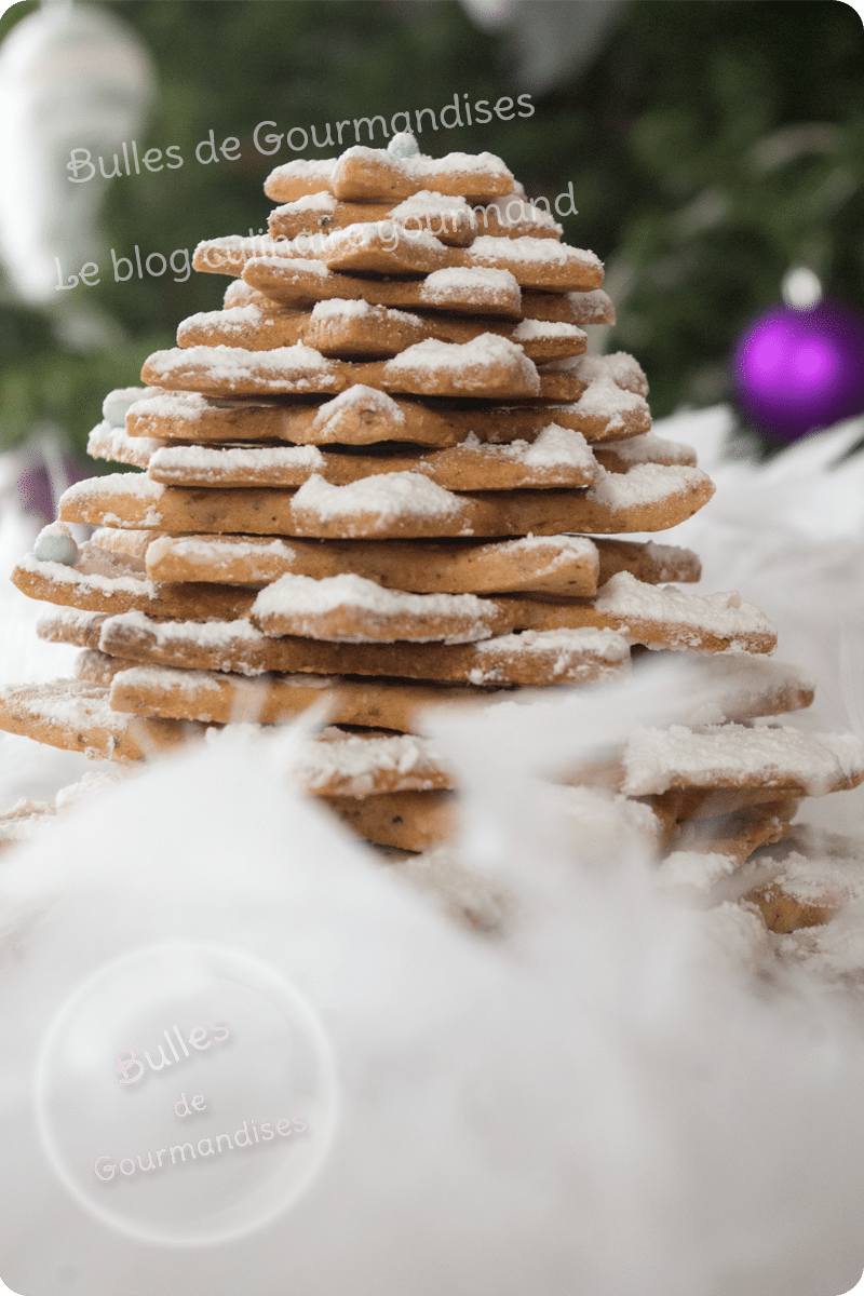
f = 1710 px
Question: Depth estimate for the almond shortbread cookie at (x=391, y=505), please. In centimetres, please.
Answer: 24.7 cm from the camera.

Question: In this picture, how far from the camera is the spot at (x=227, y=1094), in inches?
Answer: Depth: 9.5 in.

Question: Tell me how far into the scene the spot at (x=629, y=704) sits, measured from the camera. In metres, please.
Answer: Roughly 0.260 m from the viewpoint.

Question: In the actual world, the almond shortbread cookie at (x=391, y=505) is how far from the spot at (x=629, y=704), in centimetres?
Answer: 4.8 cm or so.

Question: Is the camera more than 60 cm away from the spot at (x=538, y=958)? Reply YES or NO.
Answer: NO.

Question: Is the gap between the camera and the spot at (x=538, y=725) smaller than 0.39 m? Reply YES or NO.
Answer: YES.

